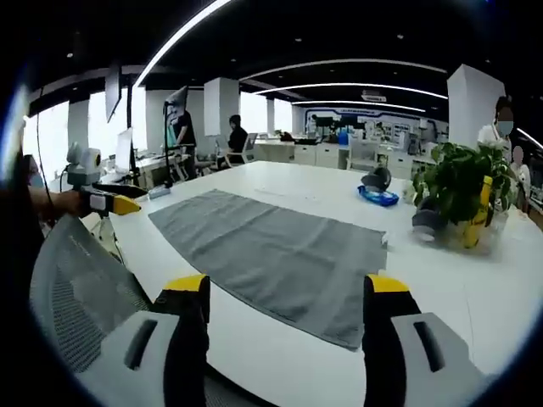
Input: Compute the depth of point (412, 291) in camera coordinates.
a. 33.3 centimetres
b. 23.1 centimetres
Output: b.
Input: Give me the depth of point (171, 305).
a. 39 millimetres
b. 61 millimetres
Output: b.
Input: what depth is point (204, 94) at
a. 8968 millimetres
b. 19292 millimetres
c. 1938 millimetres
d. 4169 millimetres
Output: d.
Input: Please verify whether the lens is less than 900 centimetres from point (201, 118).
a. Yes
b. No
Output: a.
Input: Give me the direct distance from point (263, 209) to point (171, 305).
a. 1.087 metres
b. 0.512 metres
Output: b.
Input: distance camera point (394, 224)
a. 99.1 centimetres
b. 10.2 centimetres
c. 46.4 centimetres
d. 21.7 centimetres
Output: c.
